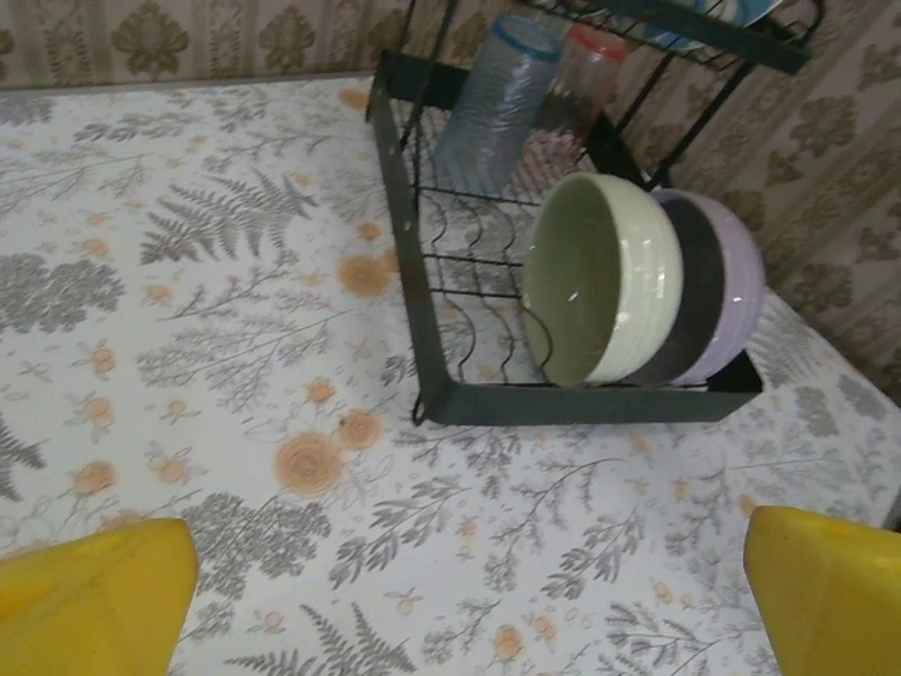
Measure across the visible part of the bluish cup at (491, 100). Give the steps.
True size ≈ 7.1 cm
Edges: (463, 88), (535, 120)
Size in pixels = √((535 − 463)² + (120 − 88)²) = 79 px
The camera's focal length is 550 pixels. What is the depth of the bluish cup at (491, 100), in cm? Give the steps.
Distance from the camera = focal length × true size ÷ size in pixels = 550 × 7.1 ÷ 79 = 49.4 cm
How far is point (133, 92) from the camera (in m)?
0.495
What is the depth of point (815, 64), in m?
0.623
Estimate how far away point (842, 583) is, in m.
0.070
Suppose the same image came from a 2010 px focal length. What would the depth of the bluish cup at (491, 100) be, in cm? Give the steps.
Distance from the camera = focal length × true size ÷ size in pixels = 2010 × 7.1 ÷ 79 = 180.6 cm
